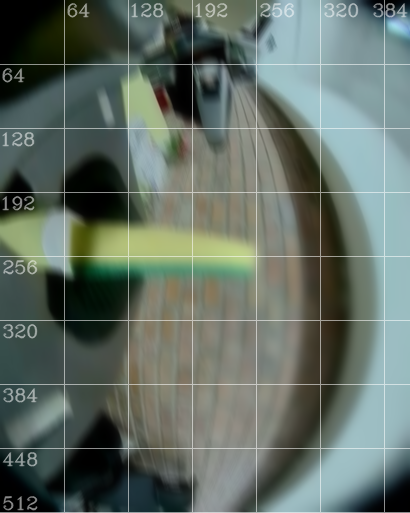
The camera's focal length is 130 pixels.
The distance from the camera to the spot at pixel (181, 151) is 47.0cm.
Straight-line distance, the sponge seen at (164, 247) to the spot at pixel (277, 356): 41.5cm.
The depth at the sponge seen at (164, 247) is 9.2cm.
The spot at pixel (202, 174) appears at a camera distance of 48.2cm.
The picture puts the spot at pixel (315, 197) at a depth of 37.8cm.
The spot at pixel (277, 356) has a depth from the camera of 28.6cm.
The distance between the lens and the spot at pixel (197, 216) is 43.1cm.
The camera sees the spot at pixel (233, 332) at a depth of 32.5cm.
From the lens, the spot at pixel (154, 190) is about 44.7cm away.
